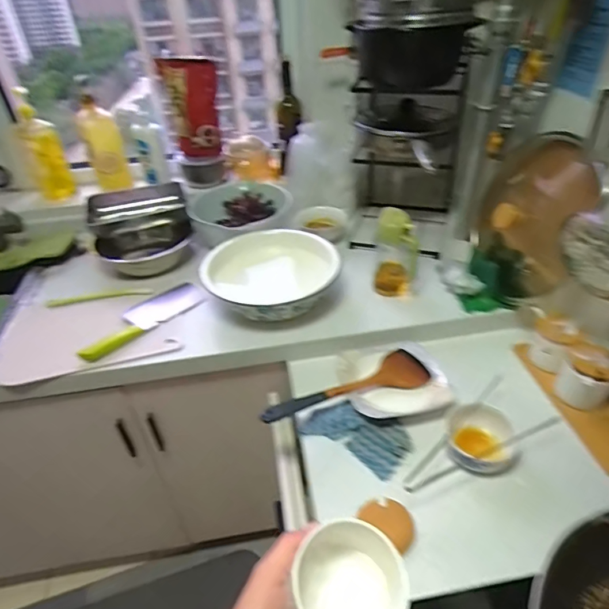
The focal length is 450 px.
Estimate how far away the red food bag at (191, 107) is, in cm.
124.4
